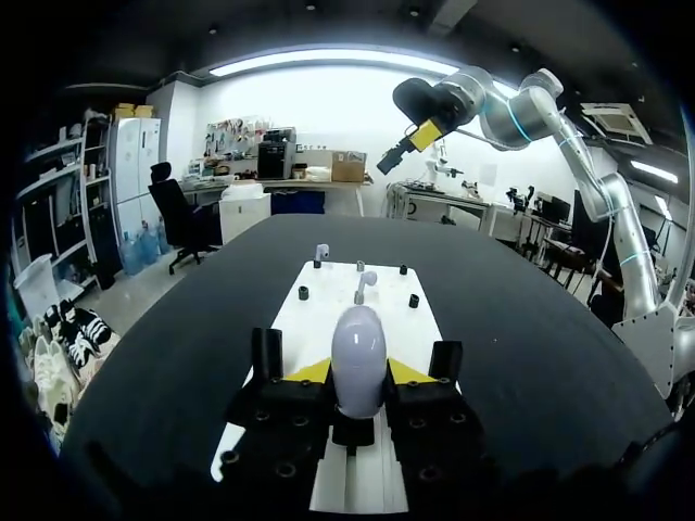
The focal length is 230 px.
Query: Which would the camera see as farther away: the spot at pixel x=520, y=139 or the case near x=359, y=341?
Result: The spot at pixel x=520, y=139
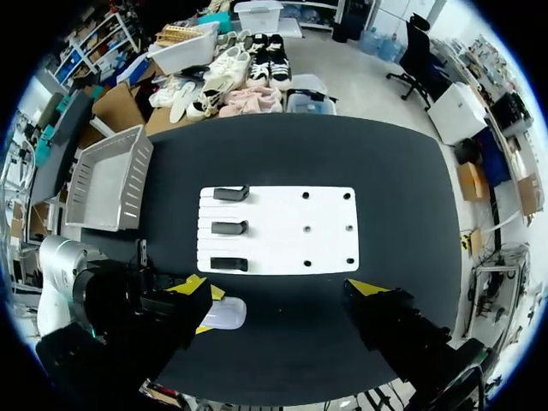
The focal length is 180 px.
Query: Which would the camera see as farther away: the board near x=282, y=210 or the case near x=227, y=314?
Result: The board
